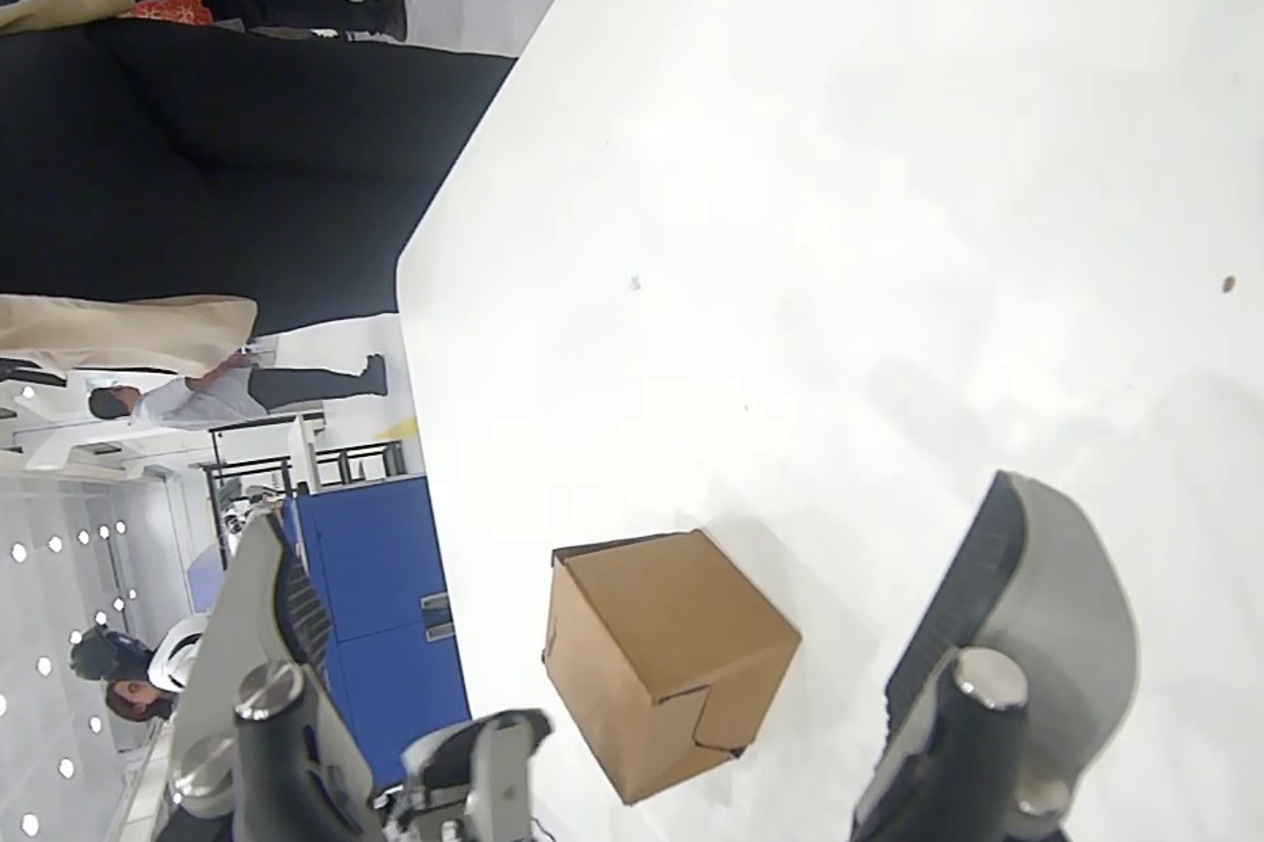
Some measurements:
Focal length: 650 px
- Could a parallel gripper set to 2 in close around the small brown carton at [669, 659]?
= no
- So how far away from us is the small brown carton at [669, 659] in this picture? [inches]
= 10.3
